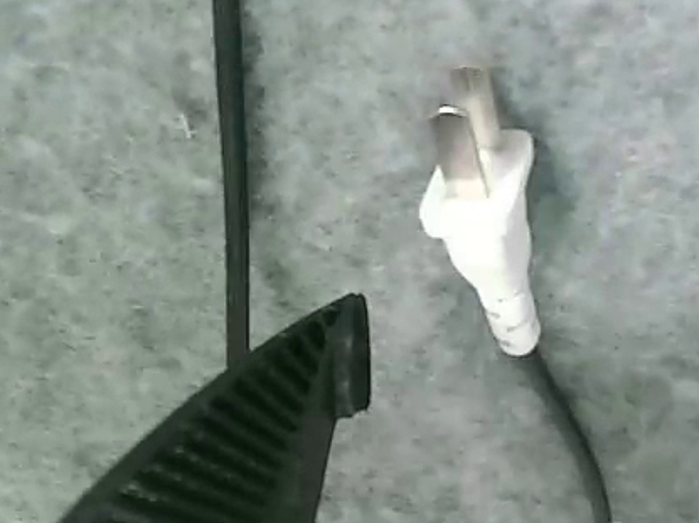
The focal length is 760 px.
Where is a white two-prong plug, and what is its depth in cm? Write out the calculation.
Position in the image: (479, 217)
Edges: (474, 67), (480, 301)
Size in the image = sqrt((480 - 474)^2 + (301 - 67)^2) = 234 px
Actual size: about 4.2 cm
Distance = focal length * actual size / size in the image = 760 * 4.2 / 234 = 13.6 cm
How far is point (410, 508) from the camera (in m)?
0.174
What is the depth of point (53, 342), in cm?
17.5
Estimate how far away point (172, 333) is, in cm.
16.6
